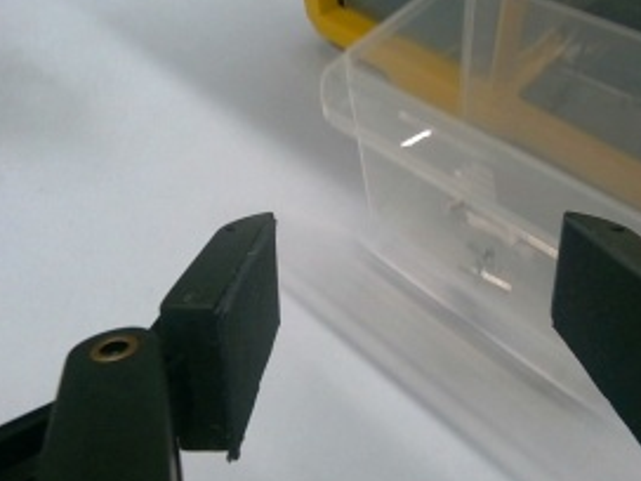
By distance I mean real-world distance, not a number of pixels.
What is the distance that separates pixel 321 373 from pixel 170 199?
12.6 centimetres

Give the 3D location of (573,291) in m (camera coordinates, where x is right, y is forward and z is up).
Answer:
(0.047, 0.091, -0.009)

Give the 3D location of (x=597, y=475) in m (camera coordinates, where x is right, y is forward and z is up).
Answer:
(0.095, 0.169, -0.081)

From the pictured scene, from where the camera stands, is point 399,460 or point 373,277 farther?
point 373,277

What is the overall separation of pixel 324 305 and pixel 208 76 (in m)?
0.183

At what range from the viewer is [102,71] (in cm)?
34.6

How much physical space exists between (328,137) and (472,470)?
0.180 meters

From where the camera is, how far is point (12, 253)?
0.266 metres

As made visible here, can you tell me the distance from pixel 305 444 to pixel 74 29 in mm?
342

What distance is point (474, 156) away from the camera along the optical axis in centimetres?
13.6

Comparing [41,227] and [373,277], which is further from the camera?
[41,227]

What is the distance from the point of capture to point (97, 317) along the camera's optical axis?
237 mm

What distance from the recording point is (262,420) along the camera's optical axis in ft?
0.654

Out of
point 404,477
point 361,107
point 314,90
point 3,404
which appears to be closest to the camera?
point 361,107

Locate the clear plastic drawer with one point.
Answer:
(580,170)

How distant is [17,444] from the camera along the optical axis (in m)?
0.067

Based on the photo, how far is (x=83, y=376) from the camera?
0.212 ft

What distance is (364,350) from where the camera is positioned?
20.9 cm
